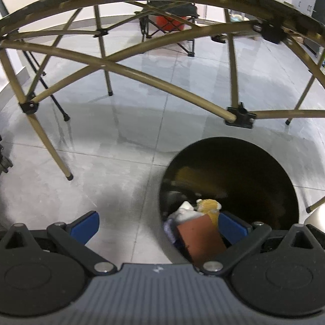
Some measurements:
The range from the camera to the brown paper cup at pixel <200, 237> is 333 mm.
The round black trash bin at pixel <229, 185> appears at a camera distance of 390 mm.
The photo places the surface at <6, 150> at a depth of 605 mm.
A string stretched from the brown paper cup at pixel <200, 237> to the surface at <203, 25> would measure 1778 mm.
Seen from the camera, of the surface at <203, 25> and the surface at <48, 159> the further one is the surface at <203, 25>.
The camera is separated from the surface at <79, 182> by 542 mm.
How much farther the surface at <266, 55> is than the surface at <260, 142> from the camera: 532 mm.
